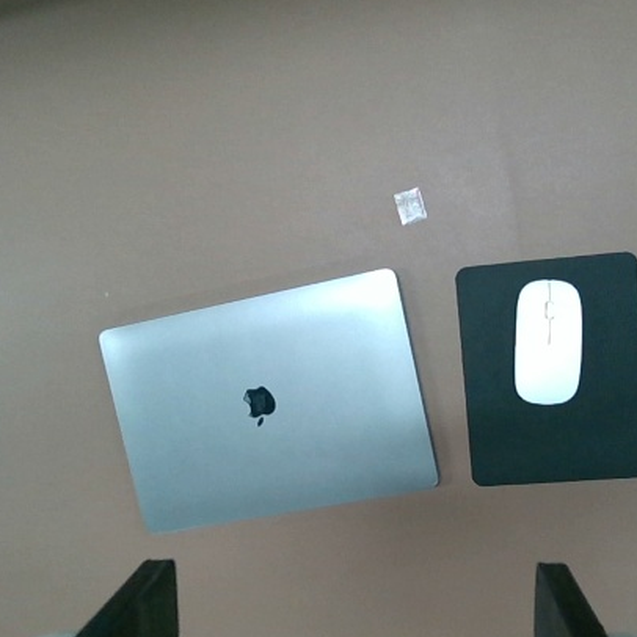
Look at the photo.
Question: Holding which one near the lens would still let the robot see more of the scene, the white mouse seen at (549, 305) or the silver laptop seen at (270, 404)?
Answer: the white mouse

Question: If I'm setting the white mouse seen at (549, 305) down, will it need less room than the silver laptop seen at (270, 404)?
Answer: yes

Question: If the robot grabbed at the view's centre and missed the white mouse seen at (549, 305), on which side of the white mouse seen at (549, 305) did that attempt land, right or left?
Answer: left

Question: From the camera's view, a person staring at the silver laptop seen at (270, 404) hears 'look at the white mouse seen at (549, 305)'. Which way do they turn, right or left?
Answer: right

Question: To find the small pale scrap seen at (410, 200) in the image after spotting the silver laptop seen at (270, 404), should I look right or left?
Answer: right

